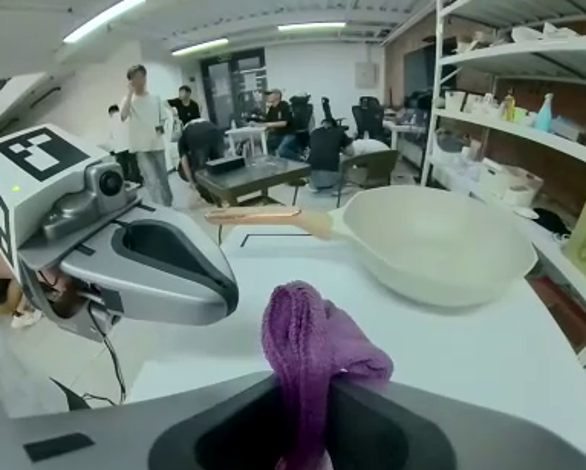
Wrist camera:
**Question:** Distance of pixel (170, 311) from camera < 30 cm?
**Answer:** Yes.

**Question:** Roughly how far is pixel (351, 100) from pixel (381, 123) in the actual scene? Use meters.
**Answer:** 2.629 m.

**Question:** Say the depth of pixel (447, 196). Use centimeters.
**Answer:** 42.0 cm.

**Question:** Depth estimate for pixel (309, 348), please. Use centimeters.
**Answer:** 9.0 cm.

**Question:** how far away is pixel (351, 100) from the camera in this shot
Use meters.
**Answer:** 5.201 m.

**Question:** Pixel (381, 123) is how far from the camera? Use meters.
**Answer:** 3.145 m.

